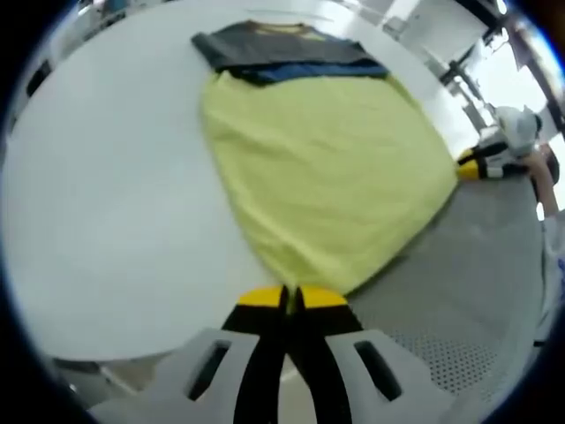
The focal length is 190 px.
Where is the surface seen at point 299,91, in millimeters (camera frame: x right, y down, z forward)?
(12, -131, 184)

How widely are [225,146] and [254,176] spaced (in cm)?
3.6

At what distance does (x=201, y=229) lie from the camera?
0.399 ft

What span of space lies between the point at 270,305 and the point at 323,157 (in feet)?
0.416

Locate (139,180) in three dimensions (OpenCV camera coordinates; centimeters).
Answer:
(-12.4, -2.2, 11.7)

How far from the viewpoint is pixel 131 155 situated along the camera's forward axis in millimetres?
121

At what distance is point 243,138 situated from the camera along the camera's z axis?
14.6 cm

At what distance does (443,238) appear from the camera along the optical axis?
0.183 m

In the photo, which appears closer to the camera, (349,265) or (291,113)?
(349,265)

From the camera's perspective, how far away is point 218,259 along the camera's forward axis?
0.389 feet

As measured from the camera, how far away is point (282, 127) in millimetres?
161

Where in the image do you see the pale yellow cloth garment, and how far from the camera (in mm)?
(327,177), 156 mm

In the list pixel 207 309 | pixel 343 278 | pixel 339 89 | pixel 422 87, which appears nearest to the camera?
pixel 207 309

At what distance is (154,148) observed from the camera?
128 millimetres

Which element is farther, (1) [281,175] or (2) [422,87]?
(2) [422,87]

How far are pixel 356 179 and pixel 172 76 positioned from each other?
9.69 inches

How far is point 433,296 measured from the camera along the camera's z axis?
0.500ft

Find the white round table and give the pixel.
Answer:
(106, 203)

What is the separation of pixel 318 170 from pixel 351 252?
7.2 centimetres
